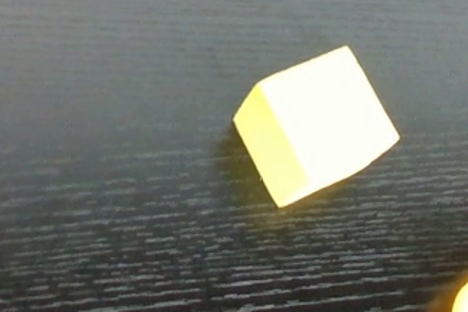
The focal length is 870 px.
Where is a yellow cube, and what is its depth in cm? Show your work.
Pixel: (312, 123)
Edge pixels: (250, 155), (374, 93)
Apparent size = √((374 − 250)² + (155 − 93)²) = 139 px
True size ≈ 4.9 cm
Depth = focal length × true size / apparent size = 870 × 4.9 / 139 = 30.7 cm
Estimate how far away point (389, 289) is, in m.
0.310
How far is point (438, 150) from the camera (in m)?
0.337
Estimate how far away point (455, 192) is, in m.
0.332
